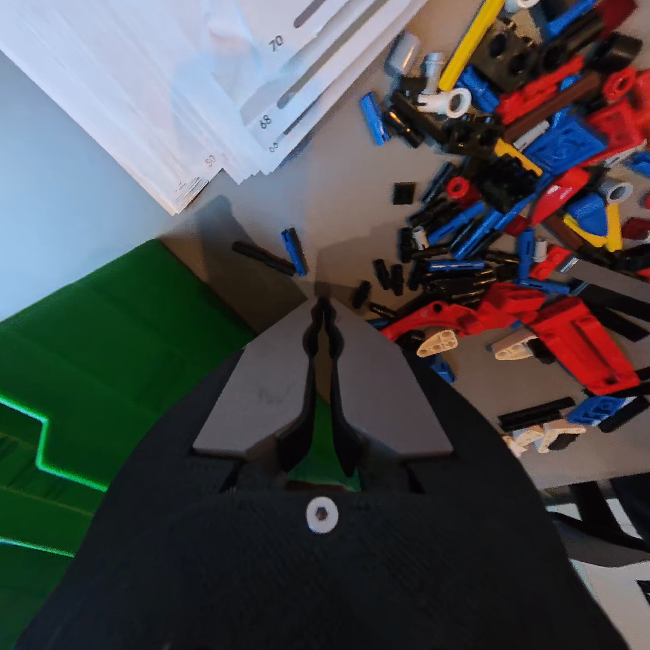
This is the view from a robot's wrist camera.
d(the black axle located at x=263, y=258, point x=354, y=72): 0.079 meters.
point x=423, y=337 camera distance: 0.159 meters.
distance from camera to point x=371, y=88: 0.094 meters.
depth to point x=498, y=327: 0.152 meters.
